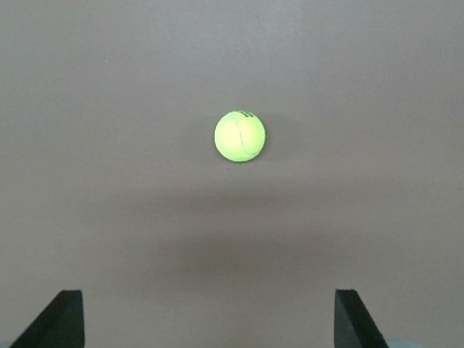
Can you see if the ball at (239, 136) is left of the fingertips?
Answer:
no
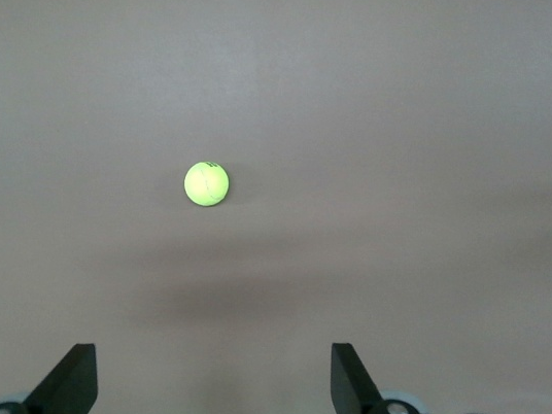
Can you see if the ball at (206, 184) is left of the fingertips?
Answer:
yes
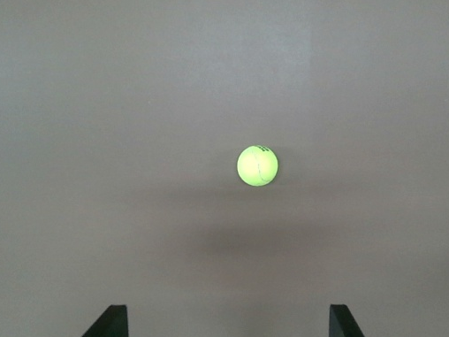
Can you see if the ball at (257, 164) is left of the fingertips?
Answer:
no
